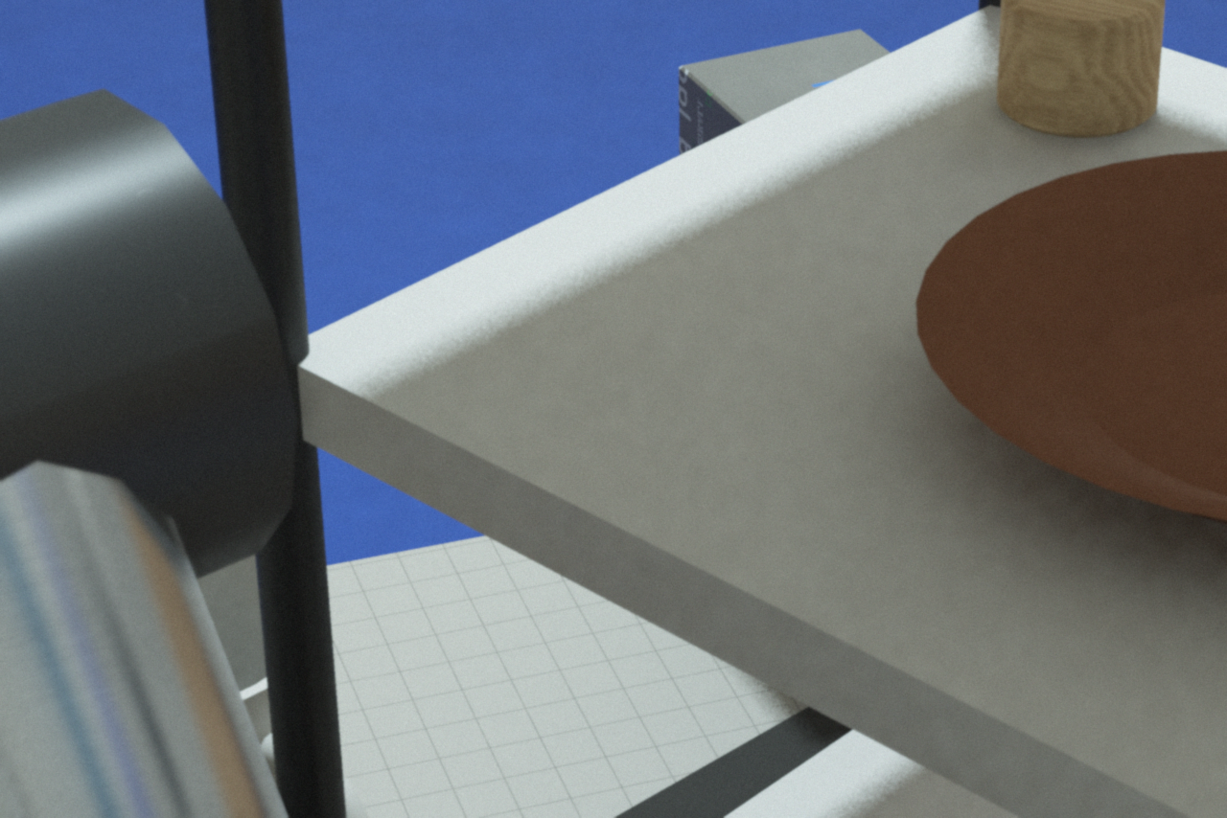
Input: Give me the range from the camera to the spot at (x=191, y=741). Write numbers in words.
Output: four hundred two millimetres
Input: depth of the spot at (x=219, y=576)
Write numbers in words.
Output: eight hundred two millimetres
Input: What distance is there between the cylinder at (x=1079, y=64) and the spot at (x=219, y=576)? Write numbers in words.
Output: two hundred fifty-five millimetres
Input: The cylinder at (x=1079, y=64) further away than the spot at (x=781, y=496)?
Output: yes
